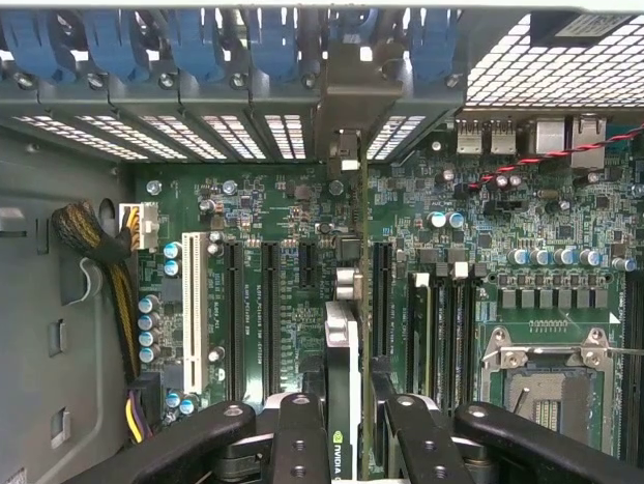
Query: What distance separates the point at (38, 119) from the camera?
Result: Roughly 12.7 centimeters.
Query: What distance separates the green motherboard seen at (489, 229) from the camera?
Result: Roughly 22.7 centimeters.
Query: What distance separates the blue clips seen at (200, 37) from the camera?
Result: Roughly 9.9 centimeters.
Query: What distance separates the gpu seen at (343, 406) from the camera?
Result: Roughly 13.0 centimeters.
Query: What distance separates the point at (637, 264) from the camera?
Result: Roughly 22.8 centimeters.
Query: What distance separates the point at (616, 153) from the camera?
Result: Roughly 22.6 centimeters.
